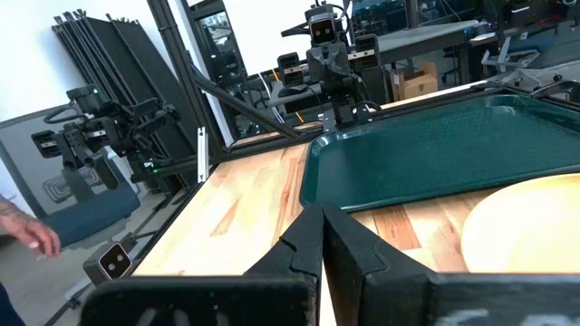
i need the depth for the surface at 197,84
Options: 1.1 m | 0.7 m
0.7 m

Find the distance between the surface at 256,182 and the camera.
Options: 0.6 m | 1.0 m
0.6 m

Estimate how far from the lens the surface at 125,29 is.
Options: 2.7 m | 1.4 m | 0.7 m | 0.4 m
2.7 m

From the surface at 13,280, how far is the surface at 197,84?
Options: 0.7 m | 1.4 m | 4.8 m | 2.6 m
2.6 m

From this vantage point, how far off is the surface at 50,16?
Options: 5.1 m | 2.4 m
2.4 m

Tell me how far into the scene the surface at 13,280 sits, measured from the camera.
Options: 14.8 m | 4.1 m | 7.8 m | 2.2 m
2.2 m

Tell me how far into the scene the surface at 117,65 sits, measured from the camera.
Options: 4.9 m | 2.4 m
2.4 m

